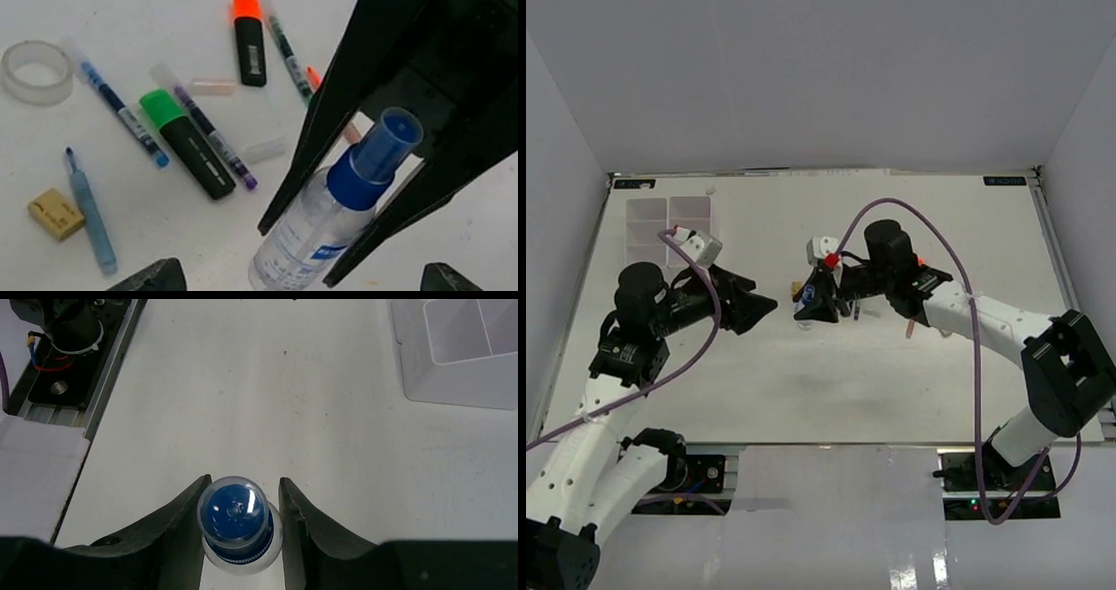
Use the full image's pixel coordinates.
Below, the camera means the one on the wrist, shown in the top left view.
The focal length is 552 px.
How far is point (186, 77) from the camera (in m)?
0.491
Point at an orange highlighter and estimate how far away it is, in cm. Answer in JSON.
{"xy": [249, 39], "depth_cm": 51.9}
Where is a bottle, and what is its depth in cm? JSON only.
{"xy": [318, 221], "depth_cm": 21.9}
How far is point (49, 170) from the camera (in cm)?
40.6
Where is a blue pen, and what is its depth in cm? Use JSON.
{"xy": [90, 208], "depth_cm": 39.4}
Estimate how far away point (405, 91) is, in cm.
22.6
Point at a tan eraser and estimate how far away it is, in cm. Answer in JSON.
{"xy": [56, 214], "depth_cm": 38.1}
